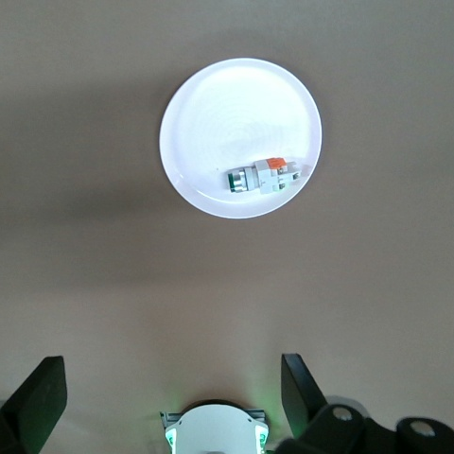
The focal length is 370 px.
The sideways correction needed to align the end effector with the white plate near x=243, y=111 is 65 millimetres right.
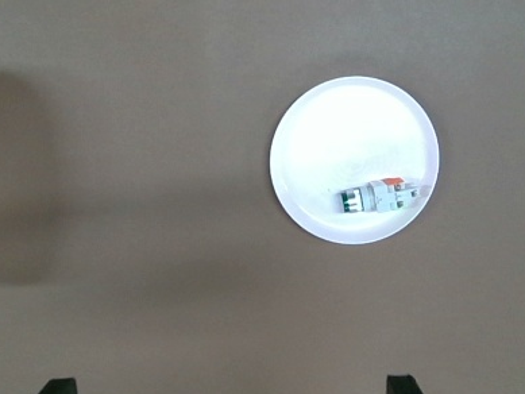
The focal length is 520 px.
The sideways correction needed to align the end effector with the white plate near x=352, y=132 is 109 millimetres right.
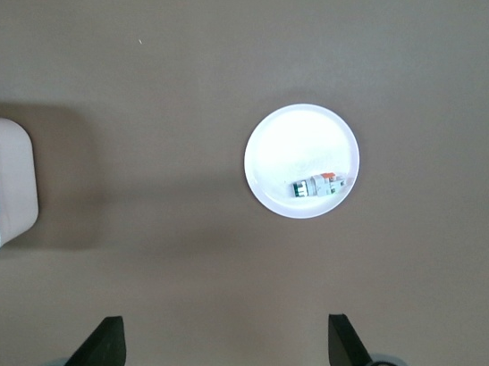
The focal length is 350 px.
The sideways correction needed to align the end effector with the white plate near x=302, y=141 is 101 millimetres right.
